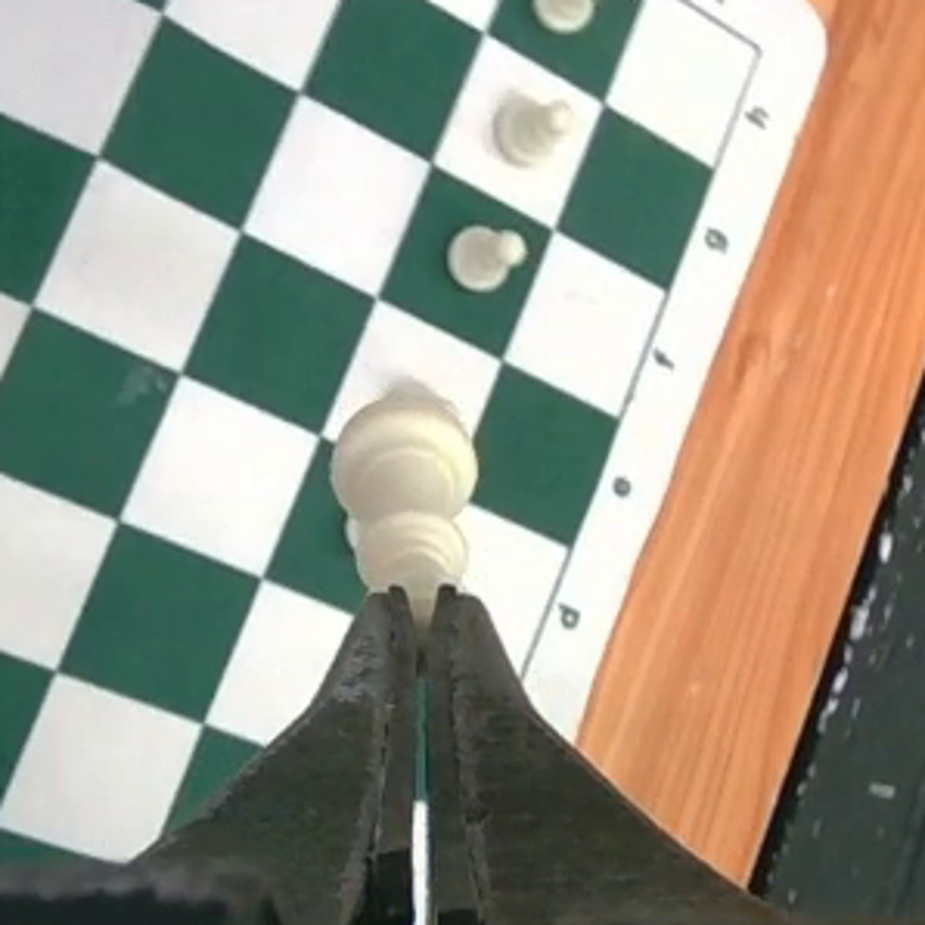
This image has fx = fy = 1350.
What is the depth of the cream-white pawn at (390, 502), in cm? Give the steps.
True size ≈ 1.6 cm
Endpoints: (339, 502), (467, 502)
Size in pixels = 467 - 339 = 128 px
Depth = focal length * true size / size in pixels = 1350 * 1.6 / 128 = 16.9 cm
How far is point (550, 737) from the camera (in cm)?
10.1
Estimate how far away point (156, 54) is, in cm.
31.1
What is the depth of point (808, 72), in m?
0.377
